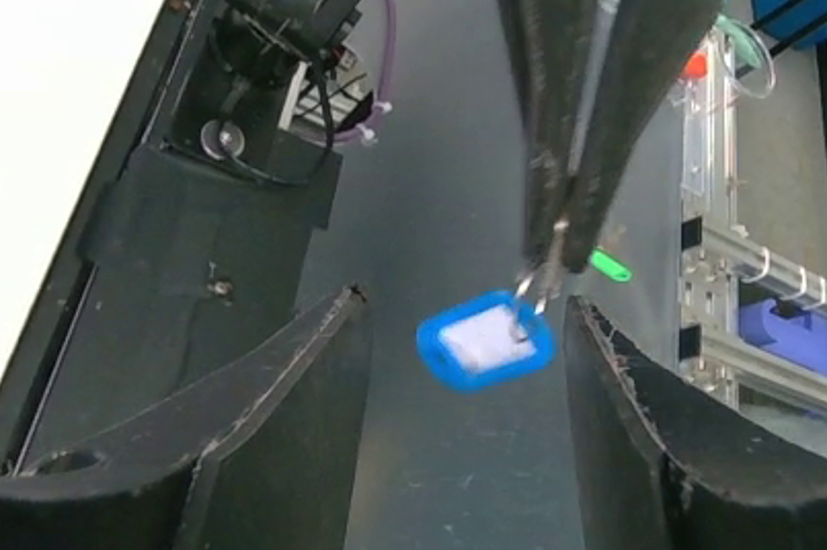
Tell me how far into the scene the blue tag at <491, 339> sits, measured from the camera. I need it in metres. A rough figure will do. approximately 0.20 metres
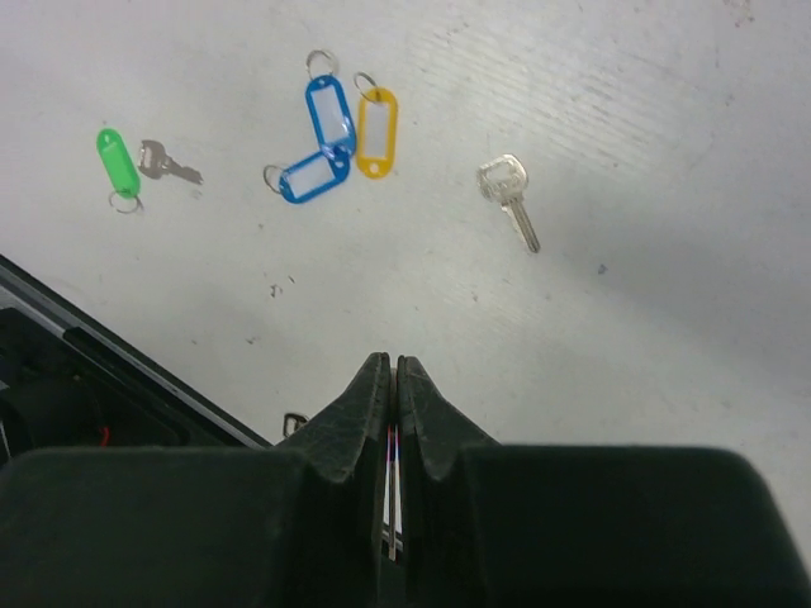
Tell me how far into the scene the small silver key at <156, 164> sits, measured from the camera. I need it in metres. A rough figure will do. approximately 0.33 metres
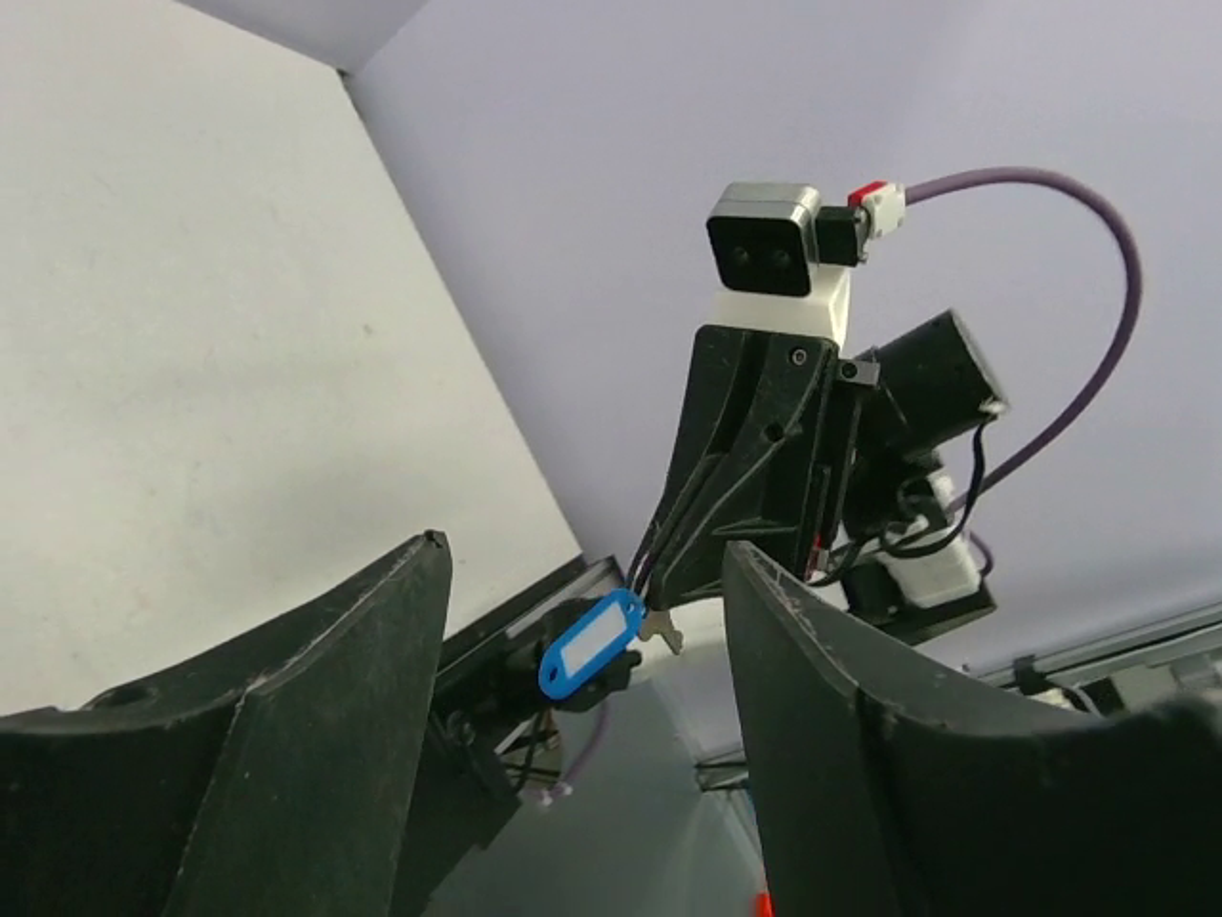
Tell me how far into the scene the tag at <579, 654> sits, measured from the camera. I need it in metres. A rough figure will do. approximately 0.25 metres
